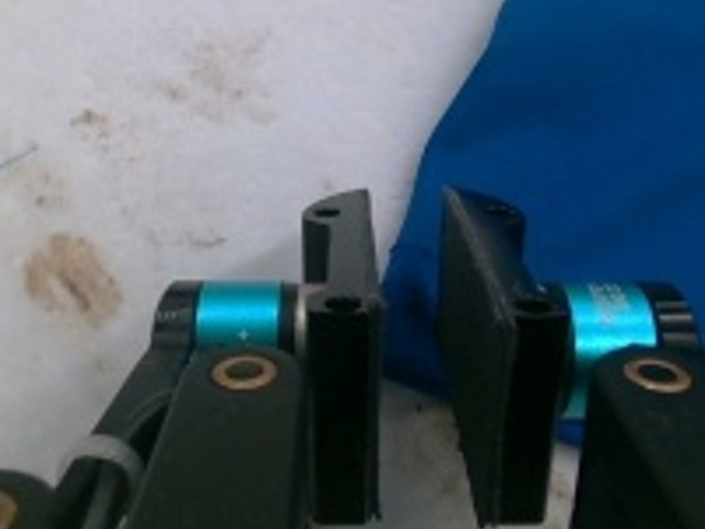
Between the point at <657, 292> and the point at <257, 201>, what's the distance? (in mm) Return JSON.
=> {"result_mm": 59}
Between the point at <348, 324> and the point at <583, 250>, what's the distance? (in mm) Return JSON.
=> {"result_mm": 46}
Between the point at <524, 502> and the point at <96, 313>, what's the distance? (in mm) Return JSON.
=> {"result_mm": 61}
